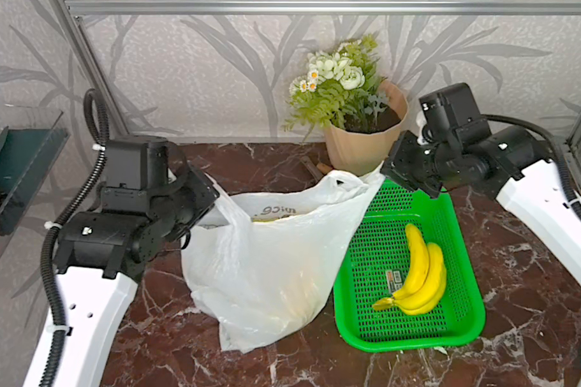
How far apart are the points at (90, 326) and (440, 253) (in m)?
0.656
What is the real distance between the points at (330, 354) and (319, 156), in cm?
50.3
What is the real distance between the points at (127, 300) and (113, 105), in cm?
81.8
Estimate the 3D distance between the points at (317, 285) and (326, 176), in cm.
21.3
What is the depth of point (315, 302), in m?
0.855
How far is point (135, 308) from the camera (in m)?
0.941
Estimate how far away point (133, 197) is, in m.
0.505
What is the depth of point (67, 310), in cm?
42.7
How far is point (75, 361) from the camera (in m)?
0.409
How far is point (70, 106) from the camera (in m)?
1.018
